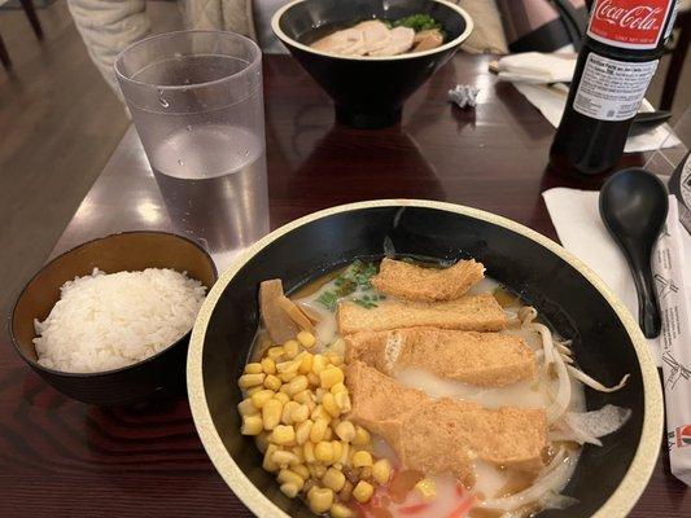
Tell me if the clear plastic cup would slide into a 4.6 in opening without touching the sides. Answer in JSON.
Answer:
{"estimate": true}
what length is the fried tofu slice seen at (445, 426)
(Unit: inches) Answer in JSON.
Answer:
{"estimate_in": 3.3}
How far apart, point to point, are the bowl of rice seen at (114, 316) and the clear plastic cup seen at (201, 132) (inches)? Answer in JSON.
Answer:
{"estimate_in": 4.7}
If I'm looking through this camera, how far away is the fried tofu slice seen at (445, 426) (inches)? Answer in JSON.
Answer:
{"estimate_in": 12.5}
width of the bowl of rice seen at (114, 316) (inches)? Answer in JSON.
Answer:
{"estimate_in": 4.0}
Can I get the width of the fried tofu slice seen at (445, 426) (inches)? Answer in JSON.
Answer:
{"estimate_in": 1.3}
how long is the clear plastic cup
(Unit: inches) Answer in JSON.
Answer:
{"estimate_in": 5.2}
